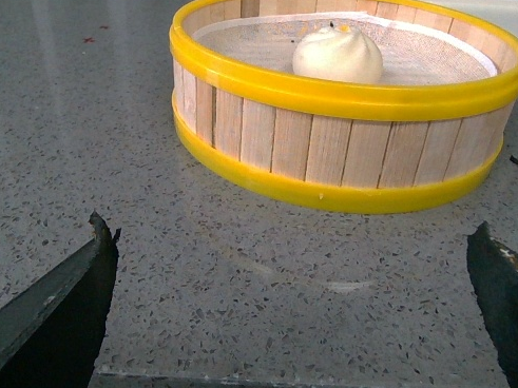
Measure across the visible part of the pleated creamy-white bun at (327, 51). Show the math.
Real size ≈ 5.4 cm
Edges: (296, 47), (382, 58)
Size in pixels = √((382 - 296)² + (58 - 47)²) = 87 px
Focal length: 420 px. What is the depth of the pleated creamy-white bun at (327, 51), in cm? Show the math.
Distance from the camera = focal length · real size / size in pixels = 420 · 5.4 / 87 = 26.1 cm
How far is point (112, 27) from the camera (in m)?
0.468
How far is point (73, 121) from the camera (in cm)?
28.1
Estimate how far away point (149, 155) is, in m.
0.250
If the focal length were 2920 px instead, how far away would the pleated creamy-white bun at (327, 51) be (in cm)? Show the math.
Distance from the camera = focal length · real size / size in pixels = 2920 · 5.4 / 87 = 181.2 cm
